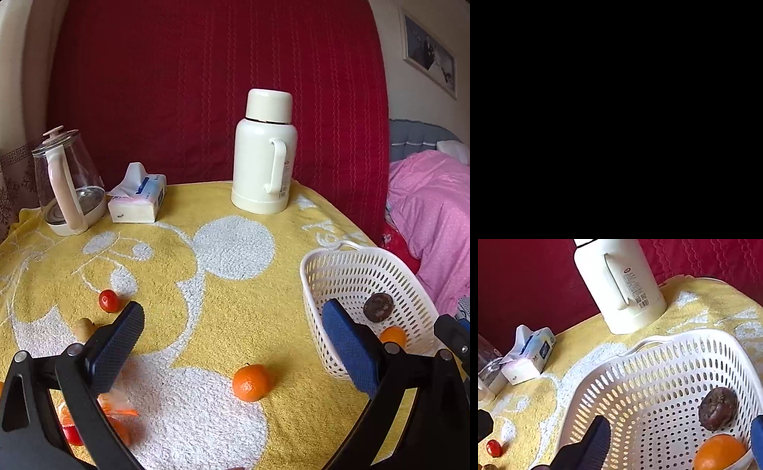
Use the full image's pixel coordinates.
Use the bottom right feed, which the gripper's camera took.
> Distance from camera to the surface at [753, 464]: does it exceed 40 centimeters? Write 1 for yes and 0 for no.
0
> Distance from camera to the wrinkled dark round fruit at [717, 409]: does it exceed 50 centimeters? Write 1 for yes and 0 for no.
0
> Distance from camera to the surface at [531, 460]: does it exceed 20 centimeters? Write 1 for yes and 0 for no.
1
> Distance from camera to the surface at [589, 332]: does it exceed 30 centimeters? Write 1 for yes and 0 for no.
1
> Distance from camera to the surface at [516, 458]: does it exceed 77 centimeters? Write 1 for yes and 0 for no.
0
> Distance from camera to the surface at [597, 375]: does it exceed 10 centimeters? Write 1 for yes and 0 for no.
1
